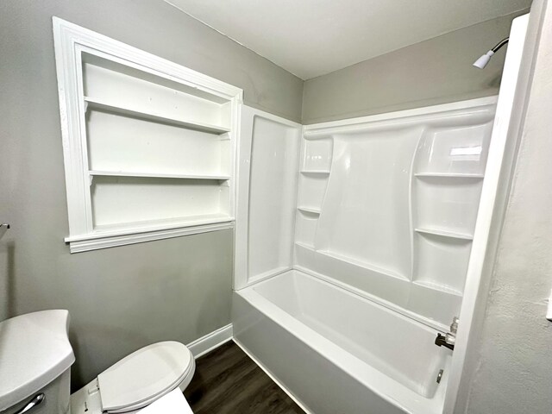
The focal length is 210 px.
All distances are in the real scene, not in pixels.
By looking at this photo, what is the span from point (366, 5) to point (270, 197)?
4.71 ft

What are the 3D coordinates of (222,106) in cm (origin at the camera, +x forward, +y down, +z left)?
(165, -80, 42)

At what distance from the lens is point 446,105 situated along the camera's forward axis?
4.36 feet

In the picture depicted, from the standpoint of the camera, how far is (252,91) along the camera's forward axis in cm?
168

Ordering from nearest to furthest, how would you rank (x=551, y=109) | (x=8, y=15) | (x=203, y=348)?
(x=551, y=109) < (x=8, y=15) < (x=203, y=348)

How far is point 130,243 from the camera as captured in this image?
4.04ft

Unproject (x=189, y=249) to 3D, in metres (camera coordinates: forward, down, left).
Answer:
(1.51, 0.31, 0.63)

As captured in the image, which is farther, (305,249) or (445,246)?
(305,249)

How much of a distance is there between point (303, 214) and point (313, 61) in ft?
4.57

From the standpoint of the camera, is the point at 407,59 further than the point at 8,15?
Yes

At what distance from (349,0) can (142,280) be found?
6.68 feet

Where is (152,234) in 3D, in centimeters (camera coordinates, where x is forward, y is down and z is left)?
(130, 17, 78)

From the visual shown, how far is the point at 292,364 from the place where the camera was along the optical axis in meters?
1.32

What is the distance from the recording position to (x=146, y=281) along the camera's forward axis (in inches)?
52.5

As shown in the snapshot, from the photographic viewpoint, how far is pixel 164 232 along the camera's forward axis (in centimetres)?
135

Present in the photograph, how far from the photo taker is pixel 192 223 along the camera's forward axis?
1.47 m

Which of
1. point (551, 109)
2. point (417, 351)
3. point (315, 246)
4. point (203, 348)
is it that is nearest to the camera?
point (551, 109)

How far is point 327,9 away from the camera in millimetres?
1196

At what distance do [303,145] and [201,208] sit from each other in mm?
1201

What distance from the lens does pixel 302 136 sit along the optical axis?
2146 mm

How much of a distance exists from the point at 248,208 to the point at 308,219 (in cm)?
70

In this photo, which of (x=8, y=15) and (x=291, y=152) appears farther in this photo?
(x=291, y=152)

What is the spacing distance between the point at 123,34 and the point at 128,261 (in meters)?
1.26
